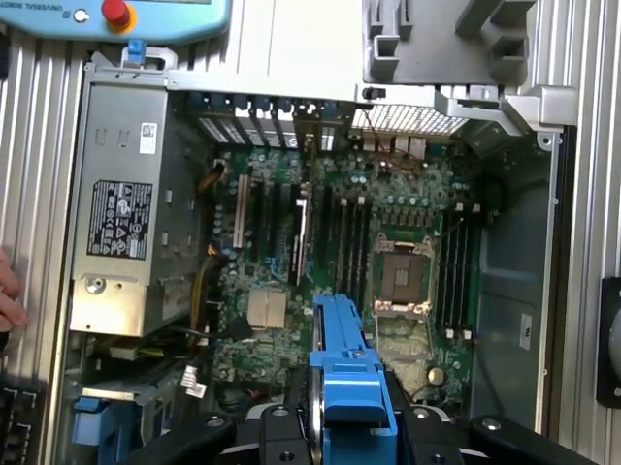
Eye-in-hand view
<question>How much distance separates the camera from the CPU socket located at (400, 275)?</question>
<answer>18.1in.</answer>
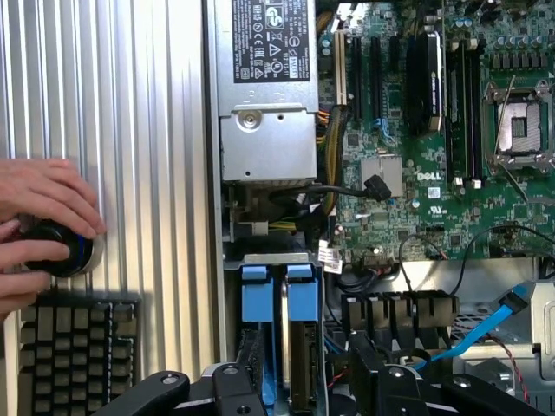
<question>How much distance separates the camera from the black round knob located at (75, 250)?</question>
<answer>14.2in.</answer>
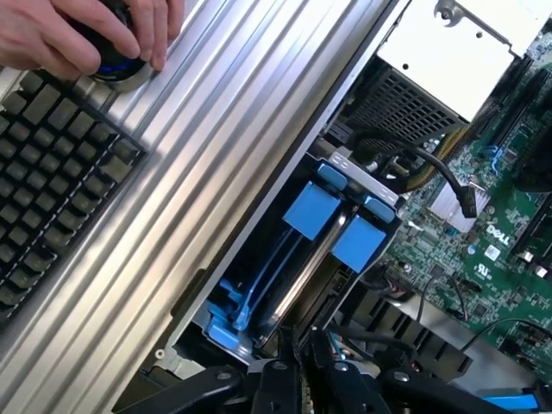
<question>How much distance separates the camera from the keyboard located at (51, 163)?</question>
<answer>11.6in.</answer>
